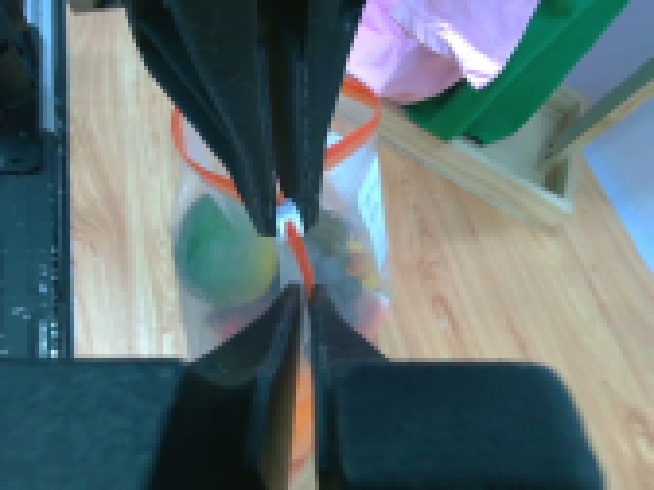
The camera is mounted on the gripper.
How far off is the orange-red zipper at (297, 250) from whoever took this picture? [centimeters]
14
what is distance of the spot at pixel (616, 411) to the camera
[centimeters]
44
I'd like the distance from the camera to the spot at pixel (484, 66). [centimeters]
29
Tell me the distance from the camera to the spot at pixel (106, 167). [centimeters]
41
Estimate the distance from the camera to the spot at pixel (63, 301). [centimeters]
35
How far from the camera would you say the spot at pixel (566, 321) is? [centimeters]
47
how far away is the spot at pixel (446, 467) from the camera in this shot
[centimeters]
3
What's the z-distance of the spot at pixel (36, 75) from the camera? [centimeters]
42
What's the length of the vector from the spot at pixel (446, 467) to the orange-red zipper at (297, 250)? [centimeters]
12
